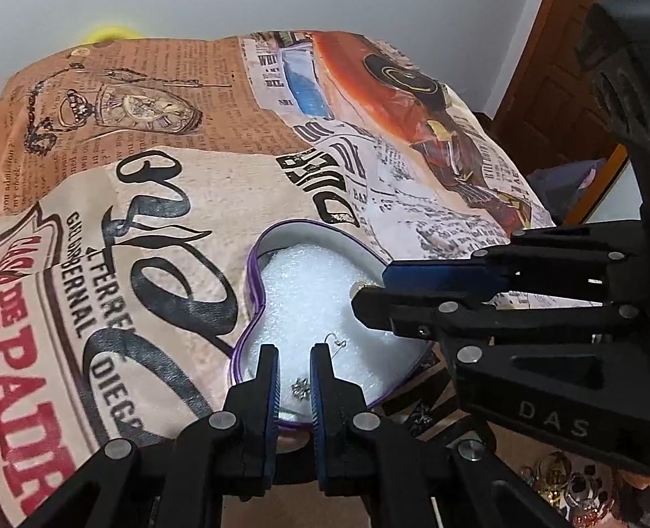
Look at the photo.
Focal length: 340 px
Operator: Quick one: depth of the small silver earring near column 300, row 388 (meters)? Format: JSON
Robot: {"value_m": 0.140}
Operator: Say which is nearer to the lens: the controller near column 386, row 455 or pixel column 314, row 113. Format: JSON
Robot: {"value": null}
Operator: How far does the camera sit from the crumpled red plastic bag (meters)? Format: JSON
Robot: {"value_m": null}
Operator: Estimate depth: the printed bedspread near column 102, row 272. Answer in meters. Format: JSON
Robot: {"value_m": 0.155}
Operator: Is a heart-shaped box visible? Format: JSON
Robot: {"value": true}
